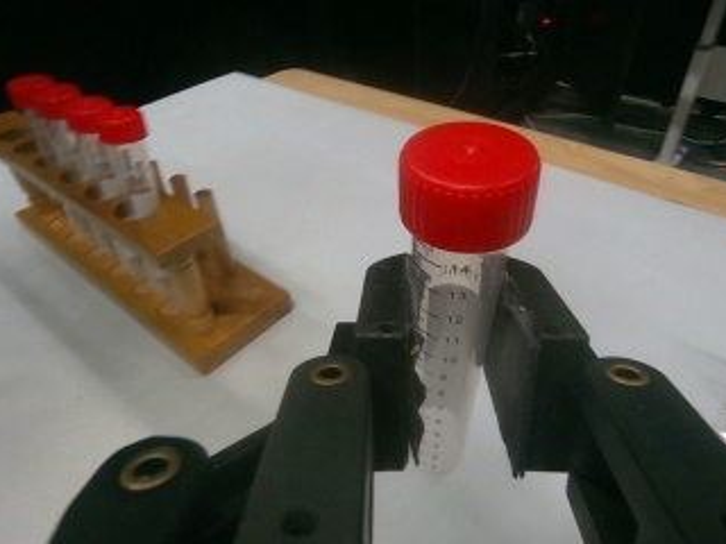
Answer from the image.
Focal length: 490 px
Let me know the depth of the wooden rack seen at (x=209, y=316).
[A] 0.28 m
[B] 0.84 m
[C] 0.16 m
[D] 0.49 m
A
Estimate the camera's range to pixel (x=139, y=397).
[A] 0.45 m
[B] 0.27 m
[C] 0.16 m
B
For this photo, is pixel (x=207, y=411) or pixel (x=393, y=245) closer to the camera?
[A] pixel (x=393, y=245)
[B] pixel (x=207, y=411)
B
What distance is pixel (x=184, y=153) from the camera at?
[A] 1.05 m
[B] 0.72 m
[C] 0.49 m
C
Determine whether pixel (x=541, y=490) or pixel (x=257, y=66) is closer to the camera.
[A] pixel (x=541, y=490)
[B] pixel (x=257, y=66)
A
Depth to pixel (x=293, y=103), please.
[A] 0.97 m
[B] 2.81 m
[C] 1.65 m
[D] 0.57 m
D
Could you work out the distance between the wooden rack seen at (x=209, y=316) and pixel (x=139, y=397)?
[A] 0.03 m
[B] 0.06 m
B
